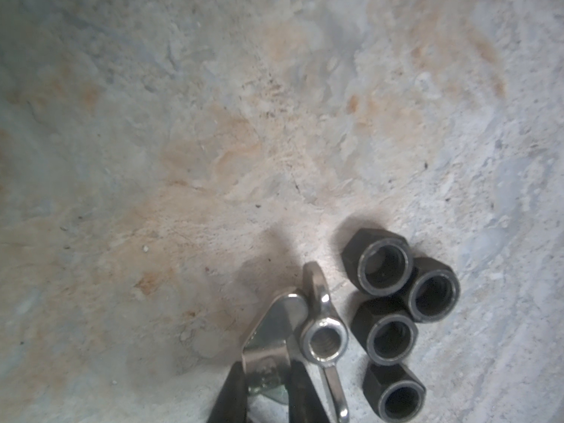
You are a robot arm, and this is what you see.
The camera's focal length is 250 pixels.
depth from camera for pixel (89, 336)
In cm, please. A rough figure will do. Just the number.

9

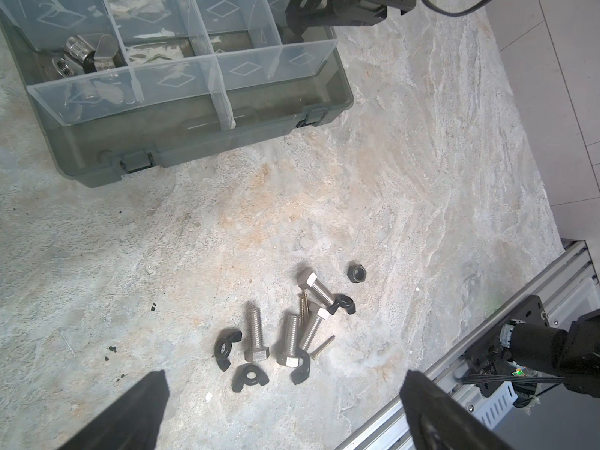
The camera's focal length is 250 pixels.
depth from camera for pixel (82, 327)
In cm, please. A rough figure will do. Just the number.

21

